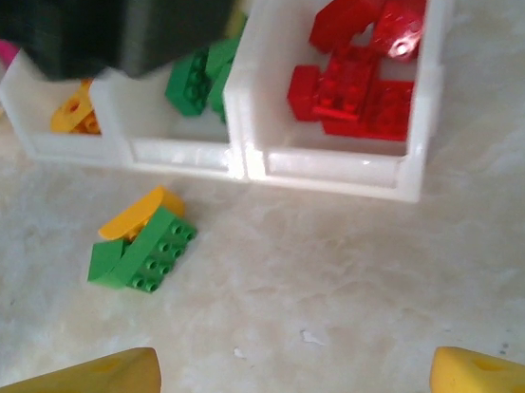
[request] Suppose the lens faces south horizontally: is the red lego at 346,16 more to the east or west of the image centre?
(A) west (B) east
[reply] A
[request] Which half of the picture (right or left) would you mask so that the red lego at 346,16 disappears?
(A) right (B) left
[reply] A
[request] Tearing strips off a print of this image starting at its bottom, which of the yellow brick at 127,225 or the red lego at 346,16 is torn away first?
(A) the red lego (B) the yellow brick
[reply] B
